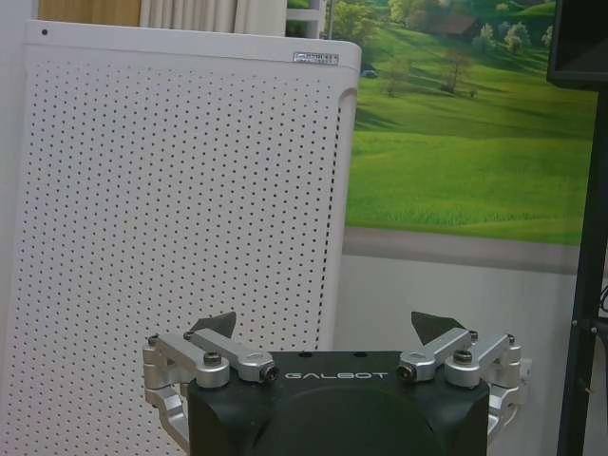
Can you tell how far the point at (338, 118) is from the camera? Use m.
0.58
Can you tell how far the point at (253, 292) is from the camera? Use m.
0.59
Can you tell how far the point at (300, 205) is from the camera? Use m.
0.58
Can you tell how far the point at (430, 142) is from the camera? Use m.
1.08
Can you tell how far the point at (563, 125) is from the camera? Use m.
1.05
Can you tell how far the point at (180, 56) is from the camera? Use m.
0.59
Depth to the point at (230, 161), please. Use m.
0.59
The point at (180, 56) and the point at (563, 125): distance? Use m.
1.04
